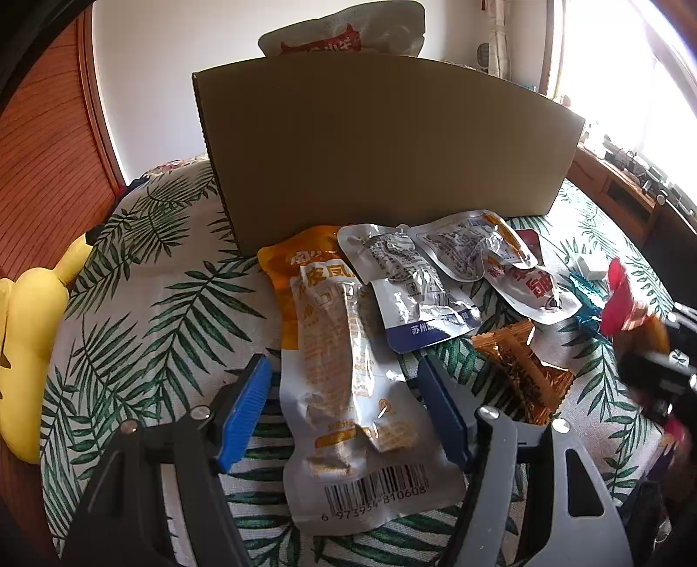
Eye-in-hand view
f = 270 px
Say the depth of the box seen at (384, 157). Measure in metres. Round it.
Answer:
0.14 m
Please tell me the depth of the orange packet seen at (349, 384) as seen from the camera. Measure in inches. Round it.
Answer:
4 in
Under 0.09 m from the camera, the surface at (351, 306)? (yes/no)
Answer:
no
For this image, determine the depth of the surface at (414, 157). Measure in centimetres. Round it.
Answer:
14 cm
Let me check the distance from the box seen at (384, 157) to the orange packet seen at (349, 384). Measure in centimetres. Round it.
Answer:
12 cm
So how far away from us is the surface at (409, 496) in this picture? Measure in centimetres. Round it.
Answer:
8 cm
